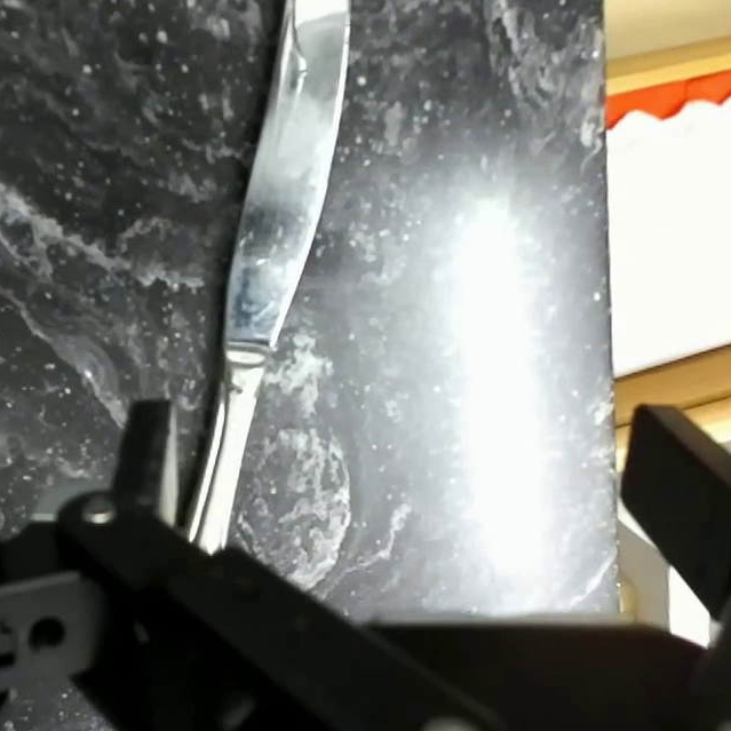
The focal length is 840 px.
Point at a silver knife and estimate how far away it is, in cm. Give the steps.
Position in the image: (289, 168)
Opposite edges: (238, 236), (308, 250)
Apparent size = √((308 - 238)² + (250 - 236)²) = 71 px
Real size ≈ 2.0 cm
Distance = focal length × real size / apparent size = 840 × 2.0 / 71 = 23.7 cm
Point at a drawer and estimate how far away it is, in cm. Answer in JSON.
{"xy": [726, 2], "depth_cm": 39.9}
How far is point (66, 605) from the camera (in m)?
0.11
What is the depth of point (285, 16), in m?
0.21
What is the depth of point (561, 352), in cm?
25.8
